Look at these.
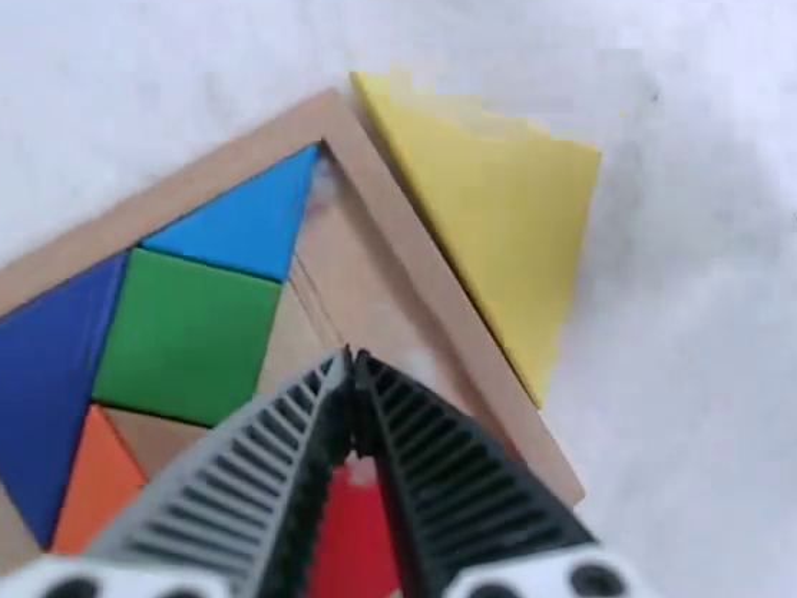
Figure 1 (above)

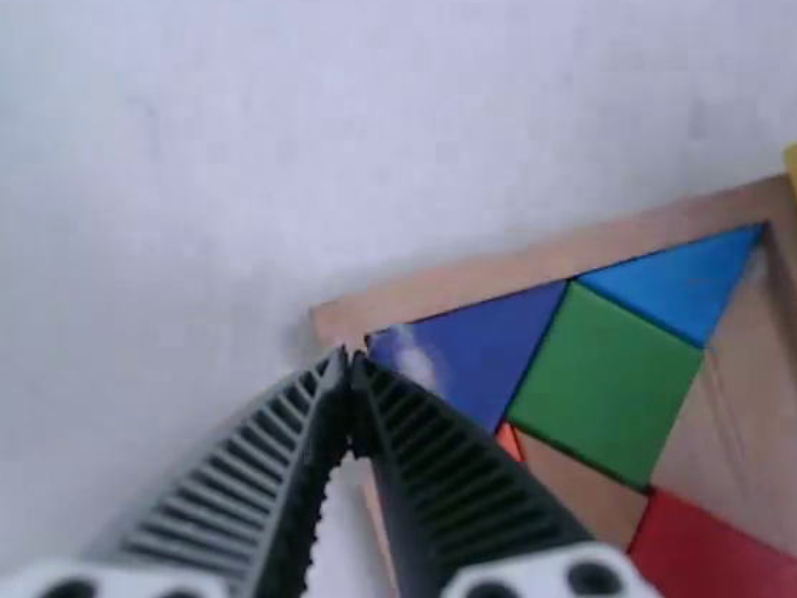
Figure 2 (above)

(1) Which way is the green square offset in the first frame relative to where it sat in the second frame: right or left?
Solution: left
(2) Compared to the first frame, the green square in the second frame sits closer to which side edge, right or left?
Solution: right
